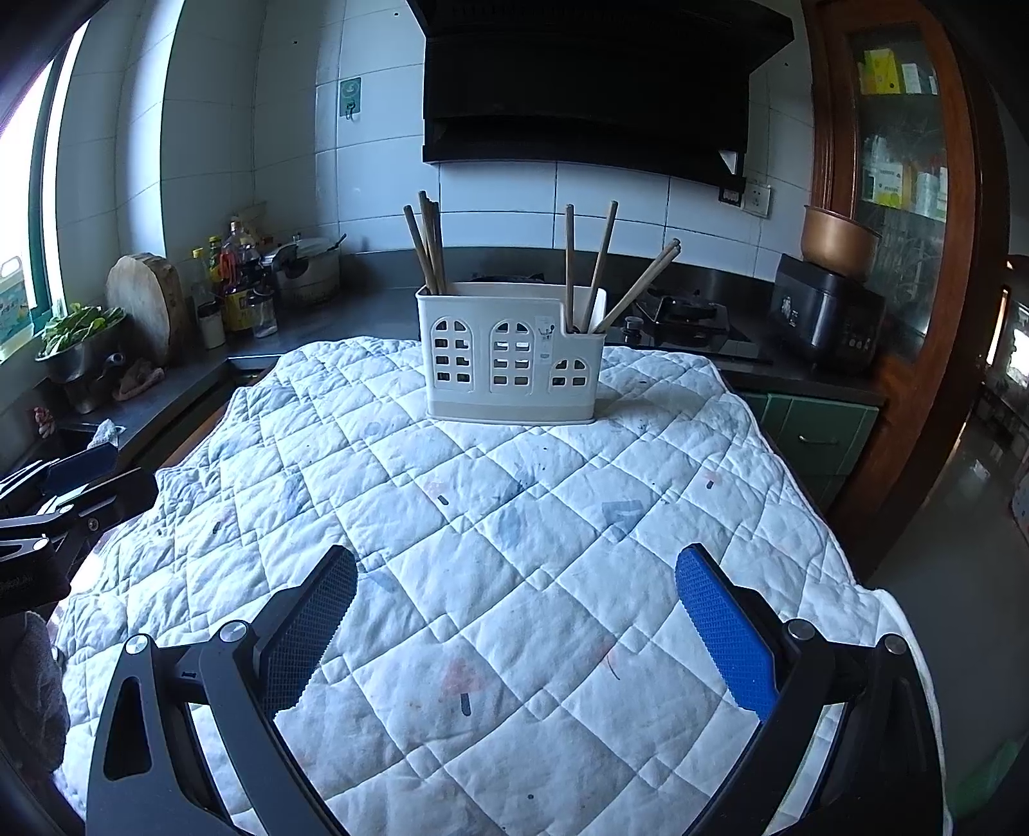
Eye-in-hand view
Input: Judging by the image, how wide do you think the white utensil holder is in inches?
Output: about 7.4 in
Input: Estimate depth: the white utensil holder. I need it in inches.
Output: about 15.8 in
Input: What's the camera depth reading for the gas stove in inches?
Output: about 32.9 in
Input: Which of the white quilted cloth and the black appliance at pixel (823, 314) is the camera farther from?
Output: the black appliance
